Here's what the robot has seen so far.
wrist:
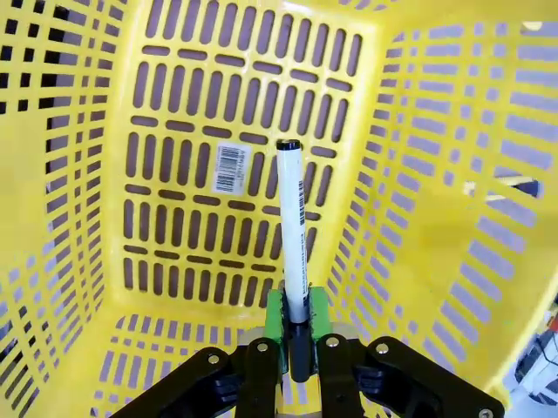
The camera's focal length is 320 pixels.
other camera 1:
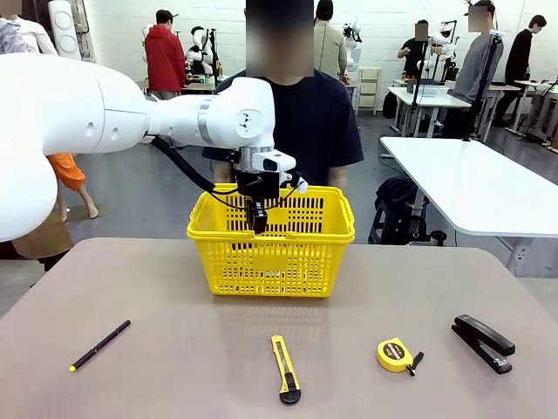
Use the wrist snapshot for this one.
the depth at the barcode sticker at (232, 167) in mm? 234
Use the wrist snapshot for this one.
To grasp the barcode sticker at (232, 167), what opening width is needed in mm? 24
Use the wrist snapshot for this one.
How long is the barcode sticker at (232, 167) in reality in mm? 39
